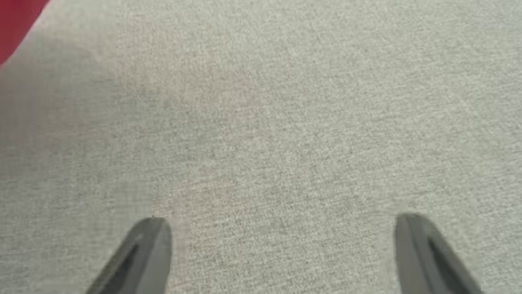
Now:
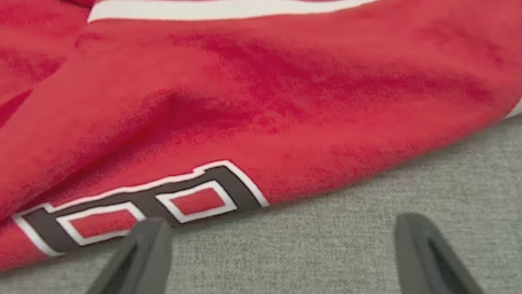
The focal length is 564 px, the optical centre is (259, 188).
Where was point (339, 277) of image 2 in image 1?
out of view
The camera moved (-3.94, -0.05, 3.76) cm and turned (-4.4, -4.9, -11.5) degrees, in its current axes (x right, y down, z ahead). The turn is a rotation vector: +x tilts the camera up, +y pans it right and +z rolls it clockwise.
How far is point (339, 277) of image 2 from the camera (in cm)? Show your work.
Same point in image 1: out of view, so can't triangulate
Depth by eye ≈ 16.1 cm
